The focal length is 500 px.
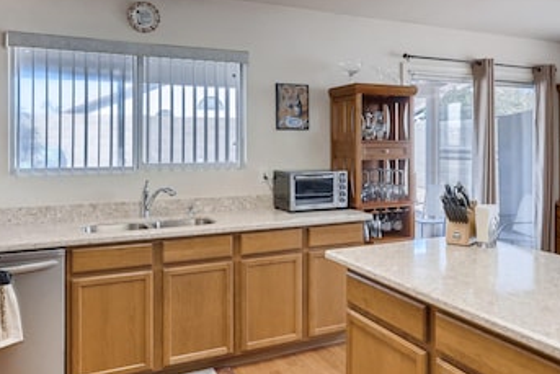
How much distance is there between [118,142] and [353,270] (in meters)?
2.12

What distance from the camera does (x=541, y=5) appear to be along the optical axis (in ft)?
12.2

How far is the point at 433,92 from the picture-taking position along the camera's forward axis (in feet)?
15.4

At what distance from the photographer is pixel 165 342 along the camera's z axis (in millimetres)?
3192

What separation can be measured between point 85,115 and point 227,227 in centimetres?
125

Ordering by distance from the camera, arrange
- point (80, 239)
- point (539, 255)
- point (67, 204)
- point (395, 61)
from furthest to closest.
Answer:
point (395, 61) > point (67, 204) > point (80, 239) > point (539, 255)

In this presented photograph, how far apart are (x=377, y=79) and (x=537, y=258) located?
2583 mm

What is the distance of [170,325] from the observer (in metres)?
3.20

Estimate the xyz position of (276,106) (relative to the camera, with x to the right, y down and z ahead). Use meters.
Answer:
(-0.01, -0.65, 4.02)

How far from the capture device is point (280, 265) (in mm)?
3438

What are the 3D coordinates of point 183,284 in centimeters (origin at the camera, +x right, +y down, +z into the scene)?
(-57, 58, 319)

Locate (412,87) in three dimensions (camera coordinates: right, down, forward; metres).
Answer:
(1.09, -0.82, 3.98)

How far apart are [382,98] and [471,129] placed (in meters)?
1.21

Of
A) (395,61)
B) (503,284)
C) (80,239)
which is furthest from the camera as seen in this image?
(395,61)

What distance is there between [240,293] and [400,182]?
169 centimetres

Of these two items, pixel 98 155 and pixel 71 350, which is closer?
pixel 71 350

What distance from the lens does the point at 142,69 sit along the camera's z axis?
3.62 m

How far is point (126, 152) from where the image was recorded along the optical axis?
3.62m

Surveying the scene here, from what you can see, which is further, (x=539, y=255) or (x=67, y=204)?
(x=67, y=204)

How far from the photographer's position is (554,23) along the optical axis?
4319 millimetres

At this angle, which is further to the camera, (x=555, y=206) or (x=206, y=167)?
(x=555, y=206)

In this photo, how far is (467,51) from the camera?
15.5 feet

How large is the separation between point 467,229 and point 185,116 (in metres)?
2.25
